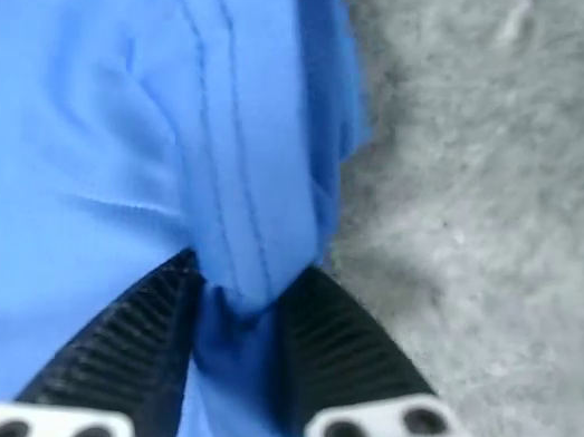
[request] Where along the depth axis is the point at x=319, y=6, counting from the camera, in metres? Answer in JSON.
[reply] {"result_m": 0.092}
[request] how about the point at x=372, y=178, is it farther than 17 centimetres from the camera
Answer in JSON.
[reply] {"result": false}
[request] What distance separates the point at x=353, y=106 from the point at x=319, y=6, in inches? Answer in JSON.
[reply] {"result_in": 0.8}
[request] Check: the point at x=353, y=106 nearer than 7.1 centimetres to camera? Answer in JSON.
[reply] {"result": false}
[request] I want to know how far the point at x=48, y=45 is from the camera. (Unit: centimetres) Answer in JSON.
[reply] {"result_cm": 10.2}
